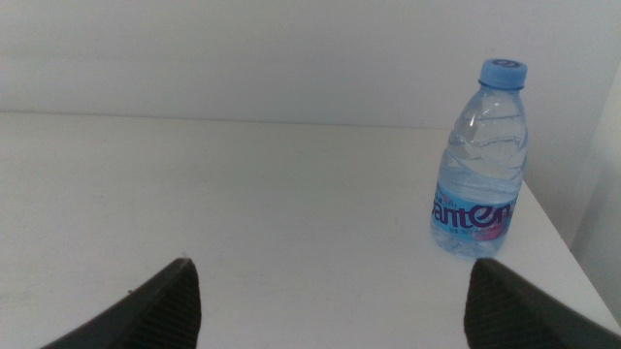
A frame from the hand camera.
(1) need to line the fingers up with the bottle near <483, 156>, which way, left or right?
Solution: Right.
(2) depth of the bottle near <483, 156>
Solution: 34.4 cm.
